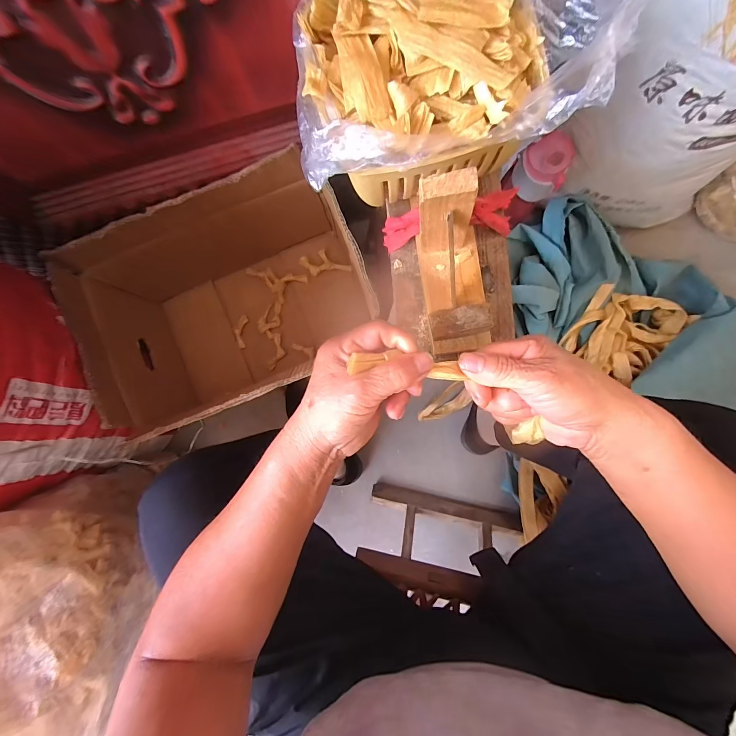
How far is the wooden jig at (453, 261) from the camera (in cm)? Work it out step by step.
Edge pixels: (441, 174), (459, 354)
Physical size ≈ 16.2 cm
Size in pixels = √((459 − 441)² + (354 − 174)²) = 181 px
Focal length ≈ 340 px
Distance from the camera = focal length × physical size / size in pixels = 340 × 16.2 / 181 = 30.4 cm
